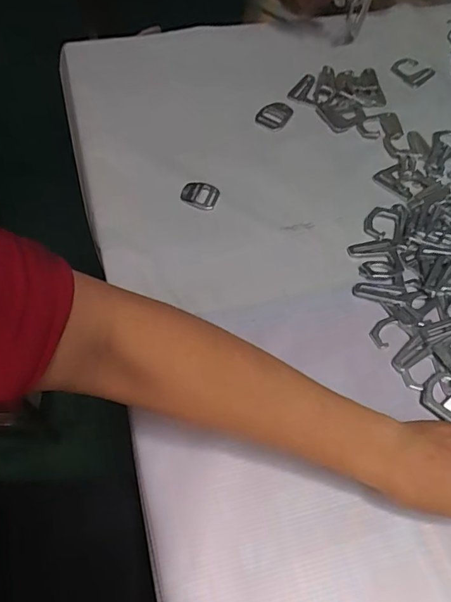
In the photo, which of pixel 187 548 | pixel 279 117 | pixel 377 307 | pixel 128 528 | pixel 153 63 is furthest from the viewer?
pixel 153 63

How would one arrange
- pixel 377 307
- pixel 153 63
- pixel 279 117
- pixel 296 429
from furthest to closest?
pixel 153 63
pixel 279 117
pixel 377 307
pixel 296 429

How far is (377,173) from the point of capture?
554 mm

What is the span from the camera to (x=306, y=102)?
2.059ft

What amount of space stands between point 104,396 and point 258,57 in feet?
2.204

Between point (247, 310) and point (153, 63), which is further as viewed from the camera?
point (153, 63)

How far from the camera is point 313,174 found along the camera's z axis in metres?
0.555

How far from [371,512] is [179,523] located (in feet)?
0.472

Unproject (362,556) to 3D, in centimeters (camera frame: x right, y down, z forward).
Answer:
(10.0, 18.6, 32.2)

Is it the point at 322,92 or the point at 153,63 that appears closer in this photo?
the point at 322,92

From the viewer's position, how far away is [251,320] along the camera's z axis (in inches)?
17.07

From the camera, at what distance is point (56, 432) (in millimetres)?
1173

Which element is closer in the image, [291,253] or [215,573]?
[215,573]

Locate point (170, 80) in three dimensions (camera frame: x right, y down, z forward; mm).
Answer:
(-86, -345, 797)

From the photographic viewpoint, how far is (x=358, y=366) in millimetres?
405

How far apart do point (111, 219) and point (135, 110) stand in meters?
0.375

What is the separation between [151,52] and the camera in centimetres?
74.3

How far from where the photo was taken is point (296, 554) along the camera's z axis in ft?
1.052

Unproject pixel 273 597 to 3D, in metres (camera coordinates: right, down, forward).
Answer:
(0.034, 0.207, 0.306)

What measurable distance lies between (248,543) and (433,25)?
773mm

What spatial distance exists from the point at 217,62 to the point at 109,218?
42.3 cm

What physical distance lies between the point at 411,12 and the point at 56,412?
42.73 inches

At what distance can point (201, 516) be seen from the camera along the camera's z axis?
0.327 metres
